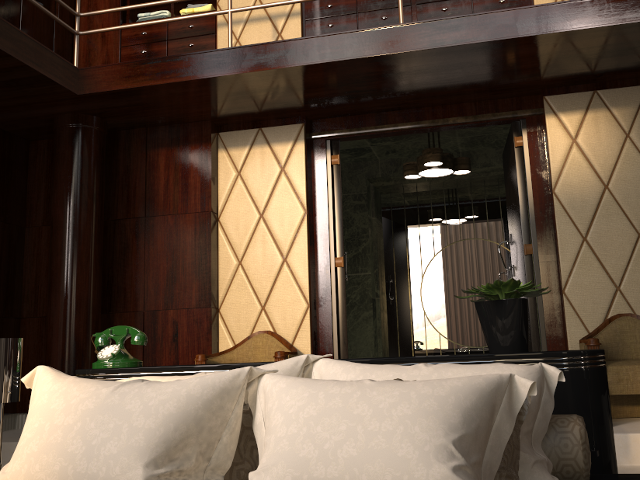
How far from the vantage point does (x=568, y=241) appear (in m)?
3.92

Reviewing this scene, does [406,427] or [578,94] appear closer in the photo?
[406,427]

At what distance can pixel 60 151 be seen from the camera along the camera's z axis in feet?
14.1

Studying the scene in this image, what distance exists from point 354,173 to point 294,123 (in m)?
1.56

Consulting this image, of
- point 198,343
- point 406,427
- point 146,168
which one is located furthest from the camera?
point 146,168

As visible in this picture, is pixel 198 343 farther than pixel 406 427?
Yes

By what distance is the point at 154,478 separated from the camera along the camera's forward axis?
47.8 inches

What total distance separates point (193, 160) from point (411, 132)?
56.3 inches

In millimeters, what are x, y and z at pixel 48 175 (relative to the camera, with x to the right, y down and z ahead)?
(-1851, -444, 4758)

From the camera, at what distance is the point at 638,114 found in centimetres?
392

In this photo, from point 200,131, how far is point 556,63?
2250 mm

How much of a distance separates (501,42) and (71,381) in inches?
111

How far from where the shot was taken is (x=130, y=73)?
3.96m

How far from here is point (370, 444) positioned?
112 cm

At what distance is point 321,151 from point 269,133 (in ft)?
1.18

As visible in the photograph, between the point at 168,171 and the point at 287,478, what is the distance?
3629mm

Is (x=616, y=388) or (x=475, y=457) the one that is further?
(x=616, y=388)

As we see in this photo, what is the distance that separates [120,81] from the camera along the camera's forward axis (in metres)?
3.96

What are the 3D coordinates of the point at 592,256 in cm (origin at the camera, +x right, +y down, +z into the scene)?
(155, 10, 387)

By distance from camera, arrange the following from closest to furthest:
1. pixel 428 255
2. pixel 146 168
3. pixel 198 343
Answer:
pixel 198 343 < pixel 146 168 < pixel 428 255

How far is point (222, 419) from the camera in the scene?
1.33 metres

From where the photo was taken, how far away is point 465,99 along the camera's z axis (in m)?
4.26

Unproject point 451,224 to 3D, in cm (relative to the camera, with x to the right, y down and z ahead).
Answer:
(116, -13, 602)
